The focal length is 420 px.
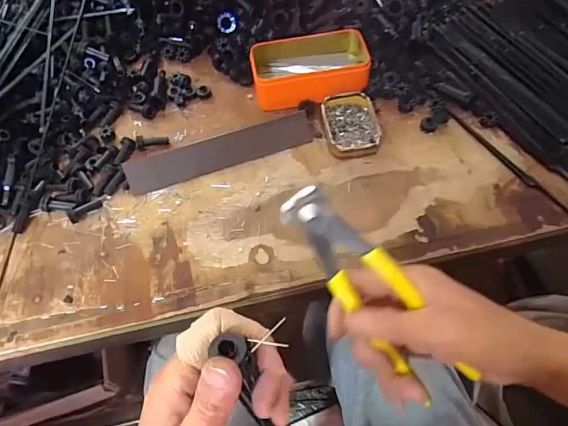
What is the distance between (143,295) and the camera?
1.365ft

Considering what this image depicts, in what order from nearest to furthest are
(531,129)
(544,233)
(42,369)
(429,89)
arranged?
(544,233)
(531,129)
(429,89)
(42,369)

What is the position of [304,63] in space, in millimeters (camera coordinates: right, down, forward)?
(26, -195, 546)

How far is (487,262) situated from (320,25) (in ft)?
2.537

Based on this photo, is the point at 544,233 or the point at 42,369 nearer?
the point at 544,233

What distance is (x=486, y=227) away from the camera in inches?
16.71

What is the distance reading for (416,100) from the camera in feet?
1.663

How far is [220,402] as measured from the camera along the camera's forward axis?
7.96 inches

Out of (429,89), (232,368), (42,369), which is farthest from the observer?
(42,369)

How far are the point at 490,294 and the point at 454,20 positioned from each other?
74.4 cm

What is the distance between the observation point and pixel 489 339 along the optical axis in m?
0.248

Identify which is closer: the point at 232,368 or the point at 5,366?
the point at 232,368

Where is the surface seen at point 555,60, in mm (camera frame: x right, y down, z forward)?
(315, -177, 483)

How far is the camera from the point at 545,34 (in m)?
0.502

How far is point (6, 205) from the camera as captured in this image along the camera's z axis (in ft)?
1.539

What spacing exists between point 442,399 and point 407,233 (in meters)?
0.168

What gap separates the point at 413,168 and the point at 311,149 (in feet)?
0.389

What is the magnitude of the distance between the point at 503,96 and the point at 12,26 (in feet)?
2.004

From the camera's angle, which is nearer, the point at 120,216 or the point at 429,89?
the point at 120,216

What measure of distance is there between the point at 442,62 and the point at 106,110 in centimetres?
43.0

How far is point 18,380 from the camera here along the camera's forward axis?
88.9 cm

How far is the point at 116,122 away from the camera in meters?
0.537

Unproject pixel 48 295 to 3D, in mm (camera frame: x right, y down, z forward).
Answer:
(-237, 83, 422)
